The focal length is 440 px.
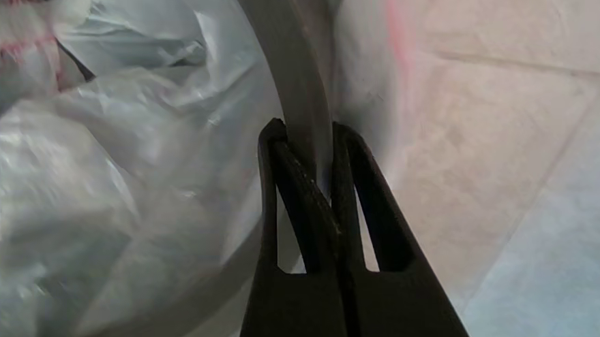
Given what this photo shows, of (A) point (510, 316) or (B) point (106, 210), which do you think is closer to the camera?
(B) point (106, 210)

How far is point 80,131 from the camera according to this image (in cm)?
21.3

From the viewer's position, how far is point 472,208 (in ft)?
1.70

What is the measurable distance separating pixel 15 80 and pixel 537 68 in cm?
41.2

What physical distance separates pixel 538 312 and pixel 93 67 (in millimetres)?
674

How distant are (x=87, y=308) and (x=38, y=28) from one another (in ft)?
0.47

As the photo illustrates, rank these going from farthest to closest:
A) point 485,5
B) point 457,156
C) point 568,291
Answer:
point 568,291
point 457,156
point 485,5

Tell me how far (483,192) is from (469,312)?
0.24 meters

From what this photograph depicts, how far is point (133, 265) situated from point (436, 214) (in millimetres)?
400

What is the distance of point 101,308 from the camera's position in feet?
0.65

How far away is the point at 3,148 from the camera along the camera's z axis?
0.20m

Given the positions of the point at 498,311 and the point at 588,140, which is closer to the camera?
the point at 588,140

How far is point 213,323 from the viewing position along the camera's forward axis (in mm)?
168

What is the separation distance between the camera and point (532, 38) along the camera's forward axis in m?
0.39

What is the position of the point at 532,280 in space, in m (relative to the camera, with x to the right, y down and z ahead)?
(0.313, 0.151, 0.603)

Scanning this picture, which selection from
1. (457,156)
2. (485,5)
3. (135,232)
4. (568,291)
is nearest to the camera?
(135,232)

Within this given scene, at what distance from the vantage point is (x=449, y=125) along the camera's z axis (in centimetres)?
44.5

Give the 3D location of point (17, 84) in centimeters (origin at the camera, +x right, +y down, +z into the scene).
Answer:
(-14.6, -4.3, 21.7)

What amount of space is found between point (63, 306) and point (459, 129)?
14.99 inches

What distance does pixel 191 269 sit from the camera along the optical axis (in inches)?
7.34

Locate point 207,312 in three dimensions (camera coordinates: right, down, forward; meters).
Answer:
(-0.037, 0.057, 0.173)

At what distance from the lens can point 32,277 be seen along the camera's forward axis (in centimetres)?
19.9

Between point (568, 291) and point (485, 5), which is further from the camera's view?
point (568, 291)
